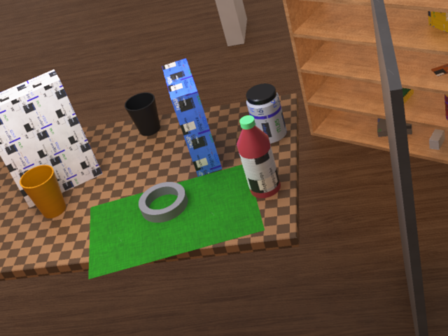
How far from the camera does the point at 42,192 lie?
1.59 m

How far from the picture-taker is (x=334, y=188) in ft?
8.25

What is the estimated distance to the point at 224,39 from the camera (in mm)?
3589

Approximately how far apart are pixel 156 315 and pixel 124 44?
1970 millimetres

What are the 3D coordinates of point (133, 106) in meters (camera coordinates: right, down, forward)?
(-0.234, -0.158, 1.818)

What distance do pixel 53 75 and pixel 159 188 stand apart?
1.150ft

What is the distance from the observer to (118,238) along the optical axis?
1.53m

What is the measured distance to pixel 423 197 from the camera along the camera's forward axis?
93.35 inches

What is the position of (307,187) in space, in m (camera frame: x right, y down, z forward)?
(0.303, 0.072, 2.553)

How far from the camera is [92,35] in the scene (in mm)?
4016

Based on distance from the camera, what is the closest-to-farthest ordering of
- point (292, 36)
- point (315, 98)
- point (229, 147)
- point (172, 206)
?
1. point (172, 206)
2. point (229, 147)
3. point (292, 36)
4. point (315, 98)

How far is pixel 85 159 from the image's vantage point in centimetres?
169.4

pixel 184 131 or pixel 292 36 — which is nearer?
pixel 184 131

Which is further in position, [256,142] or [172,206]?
[172,206]

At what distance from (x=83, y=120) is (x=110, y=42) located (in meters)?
0.74

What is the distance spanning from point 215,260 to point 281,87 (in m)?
1.02

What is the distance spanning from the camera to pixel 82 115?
3.35 m
